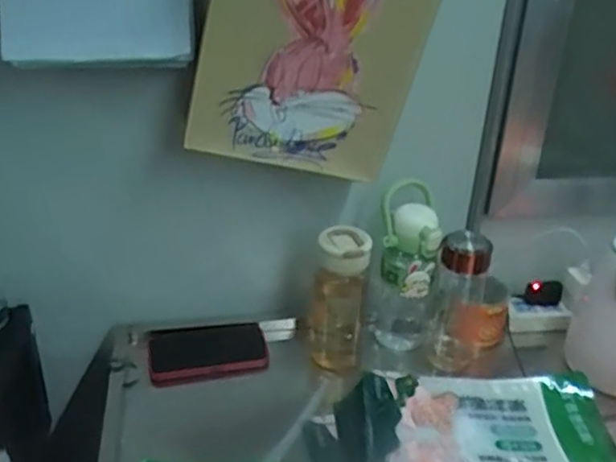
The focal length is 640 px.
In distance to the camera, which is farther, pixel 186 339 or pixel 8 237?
pixel 8 237

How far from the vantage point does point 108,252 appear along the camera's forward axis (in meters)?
1.210

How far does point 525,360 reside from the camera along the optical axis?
3.413ft

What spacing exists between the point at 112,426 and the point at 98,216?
44.8 centimetres

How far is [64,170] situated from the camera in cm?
104.5

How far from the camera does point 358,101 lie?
788mm

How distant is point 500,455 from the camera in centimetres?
73.7

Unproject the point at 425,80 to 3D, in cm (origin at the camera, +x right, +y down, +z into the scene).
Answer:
(14.6, -18.7, 79.9)

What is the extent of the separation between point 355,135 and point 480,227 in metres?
0.285

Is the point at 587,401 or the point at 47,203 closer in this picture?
the point at 587,401

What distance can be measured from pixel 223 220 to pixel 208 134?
0.209m

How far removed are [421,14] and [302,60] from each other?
14.7cm

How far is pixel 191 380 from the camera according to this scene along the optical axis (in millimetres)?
892

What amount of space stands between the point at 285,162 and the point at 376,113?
131mm

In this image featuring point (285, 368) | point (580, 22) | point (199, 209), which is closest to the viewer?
point (580, 22)

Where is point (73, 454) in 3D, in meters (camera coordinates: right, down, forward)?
(-0.356, 0.339, 0.976)

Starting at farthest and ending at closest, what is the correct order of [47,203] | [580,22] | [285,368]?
1. [47,203]
2. [285,368]
3. [580,22]

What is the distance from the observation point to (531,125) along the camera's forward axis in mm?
901

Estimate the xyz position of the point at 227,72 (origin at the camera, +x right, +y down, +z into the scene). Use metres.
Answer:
(-0.102, -0.200, 0.813)

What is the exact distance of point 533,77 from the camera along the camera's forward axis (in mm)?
859

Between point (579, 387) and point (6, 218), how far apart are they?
97.1cm

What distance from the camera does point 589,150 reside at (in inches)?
37.75

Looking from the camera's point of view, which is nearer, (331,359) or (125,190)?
(331,359)
